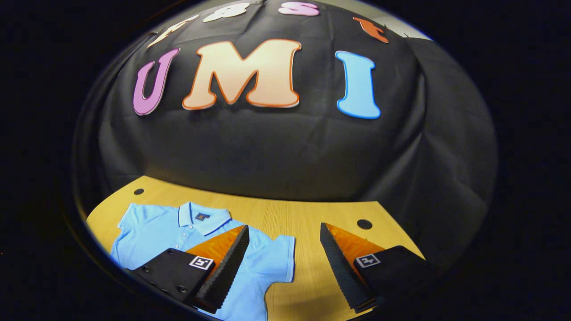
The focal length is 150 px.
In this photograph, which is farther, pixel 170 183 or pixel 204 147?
pixel 170 183

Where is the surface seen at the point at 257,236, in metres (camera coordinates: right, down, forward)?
(-0.069, 0.200, 0.300)

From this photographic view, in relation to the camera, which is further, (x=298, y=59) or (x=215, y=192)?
(x=215, y=192)

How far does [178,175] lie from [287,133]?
0.451m

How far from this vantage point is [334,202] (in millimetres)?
503

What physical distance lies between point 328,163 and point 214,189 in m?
0.404

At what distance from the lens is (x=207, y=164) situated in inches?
16.50

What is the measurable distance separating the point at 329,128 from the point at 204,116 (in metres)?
0.377

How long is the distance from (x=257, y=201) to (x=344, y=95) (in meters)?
0.476

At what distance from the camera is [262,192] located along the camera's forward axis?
0.468 metres

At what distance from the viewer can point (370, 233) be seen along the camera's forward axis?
0.304 m

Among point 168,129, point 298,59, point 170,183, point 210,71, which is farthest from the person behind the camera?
point 170,183

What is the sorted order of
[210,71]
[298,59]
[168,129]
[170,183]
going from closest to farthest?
[210,71], [298,59], [168,129], [170,183]

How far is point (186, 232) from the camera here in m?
0.251

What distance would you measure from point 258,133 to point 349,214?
396 mm

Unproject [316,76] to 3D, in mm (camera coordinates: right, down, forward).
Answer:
(92, -304, 350)

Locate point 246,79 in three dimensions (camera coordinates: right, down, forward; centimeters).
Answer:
(-11.4, -27.6, 32.9)

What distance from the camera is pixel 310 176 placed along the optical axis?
450 mm

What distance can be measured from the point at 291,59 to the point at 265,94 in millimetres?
166

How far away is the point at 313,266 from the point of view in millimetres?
218

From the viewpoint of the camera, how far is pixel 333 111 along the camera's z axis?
38.0 centimetres

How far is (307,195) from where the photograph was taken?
0.479 meters

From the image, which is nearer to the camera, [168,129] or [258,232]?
[258,232]
